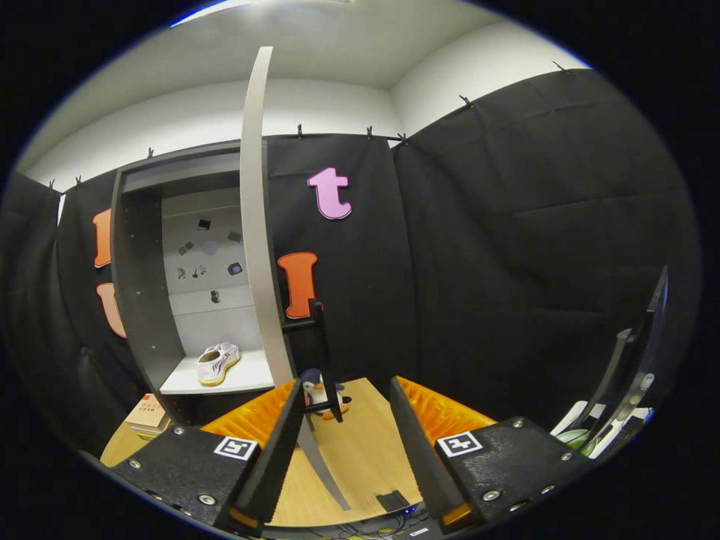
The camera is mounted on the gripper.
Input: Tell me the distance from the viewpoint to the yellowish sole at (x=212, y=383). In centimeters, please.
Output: Approximately 43.5 cm.
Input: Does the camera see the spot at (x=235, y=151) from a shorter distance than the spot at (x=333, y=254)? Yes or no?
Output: Yes.
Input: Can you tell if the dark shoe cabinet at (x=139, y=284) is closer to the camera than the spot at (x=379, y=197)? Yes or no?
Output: Yes.
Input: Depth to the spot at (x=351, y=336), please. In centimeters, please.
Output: Approximately 113.0 cm.
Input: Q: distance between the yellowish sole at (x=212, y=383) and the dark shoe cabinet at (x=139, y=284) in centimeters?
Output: Approximately 33.8 cm.
